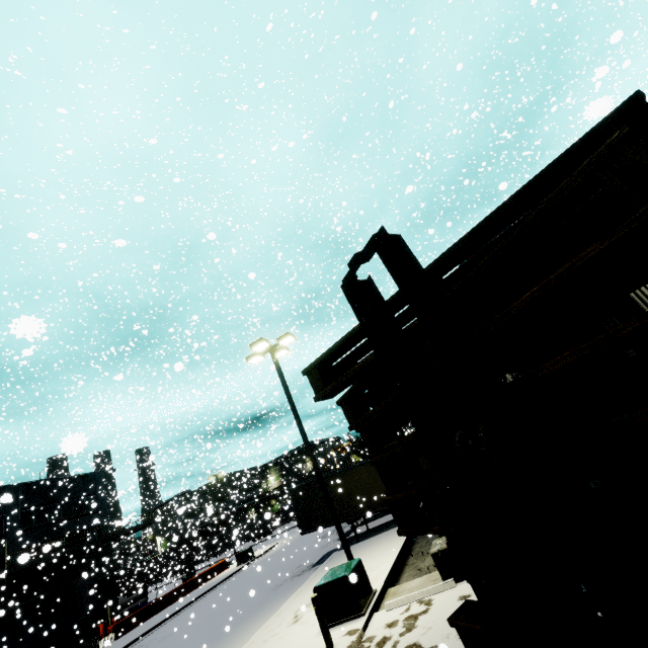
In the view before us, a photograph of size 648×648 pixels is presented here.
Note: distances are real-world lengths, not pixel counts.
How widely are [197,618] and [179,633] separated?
180 cm

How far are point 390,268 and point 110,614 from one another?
152 feet

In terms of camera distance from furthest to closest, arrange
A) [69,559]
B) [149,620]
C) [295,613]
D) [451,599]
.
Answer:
1. [69,559]
2. [149,620]
3. [295,613]
4. [451,599]

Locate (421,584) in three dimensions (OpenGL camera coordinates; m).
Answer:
(3.10, -8.27, -10.28)

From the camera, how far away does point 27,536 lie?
29.3 m

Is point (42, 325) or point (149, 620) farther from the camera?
point (149, 620)

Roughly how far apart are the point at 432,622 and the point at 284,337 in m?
10.3

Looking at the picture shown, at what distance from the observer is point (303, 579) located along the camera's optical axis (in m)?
17.7

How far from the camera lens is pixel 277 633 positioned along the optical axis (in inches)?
437

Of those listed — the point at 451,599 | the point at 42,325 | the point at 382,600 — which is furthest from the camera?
the point at 382,600

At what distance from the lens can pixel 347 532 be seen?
25.5m

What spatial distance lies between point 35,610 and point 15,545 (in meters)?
9.65

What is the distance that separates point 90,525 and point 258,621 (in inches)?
1190

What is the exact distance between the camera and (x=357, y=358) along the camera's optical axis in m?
2.33

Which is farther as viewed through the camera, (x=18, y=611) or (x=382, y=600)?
(x=18, y=611)

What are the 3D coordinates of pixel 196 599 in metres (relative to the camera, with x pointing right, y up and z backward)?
(-10.40, -22.58, -26.52)

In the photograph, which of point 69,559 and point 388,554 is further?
point 69,559

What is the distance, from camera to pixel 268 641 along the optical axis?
1078 cm

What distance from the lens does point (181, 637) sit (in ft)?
58.0

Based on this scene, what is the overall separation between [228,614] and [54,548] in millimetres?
20736

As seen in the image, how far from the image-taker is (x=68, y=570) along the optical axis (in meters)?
30.5

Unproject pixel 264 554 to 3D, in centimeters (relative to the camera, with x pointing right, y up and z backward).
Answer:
(-640, -2491, -3503)

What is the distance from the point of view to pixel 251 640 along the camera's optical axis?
452 inches
